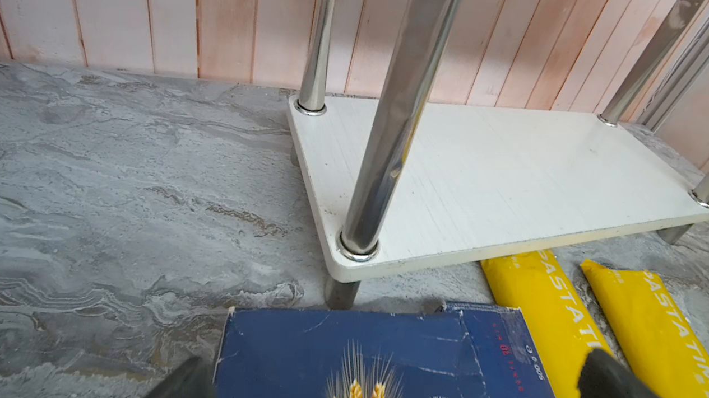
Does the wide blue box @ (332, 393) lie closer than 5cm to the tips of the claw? no
